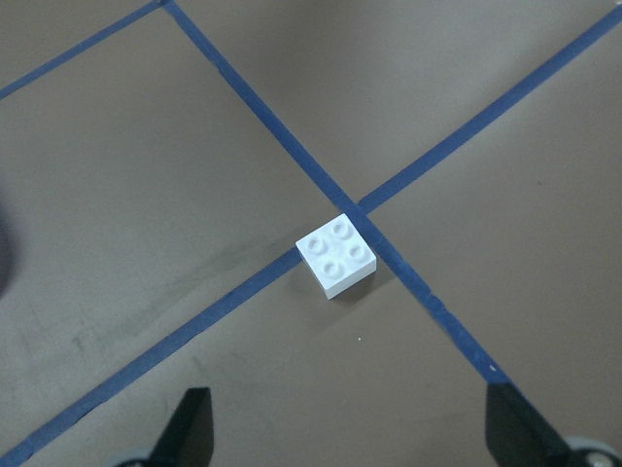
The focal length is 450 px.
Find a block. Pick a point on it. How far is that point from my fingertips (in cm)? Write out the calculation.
Where the fingertips would meet: pixel (346, 397), depth ≈ 16.0 cm
Block: pixel (335, 252), depth ≈ 23.8 cm
Forward = object depth − fingertip depth = 23.8 − 16.0 = 7.8 cm
Right of the fingertips ≈ 0.0 cm
Down from the fingertips ≈ -4.9 cm
Distance = √(forward² + right² + down²) = √(7.8² + 0.0² + (-4.9)²) = 9.2 cm
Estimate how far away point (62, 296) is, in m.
0.269
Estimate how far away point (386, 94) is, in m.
0.302
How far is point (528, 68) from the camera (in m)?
0.298
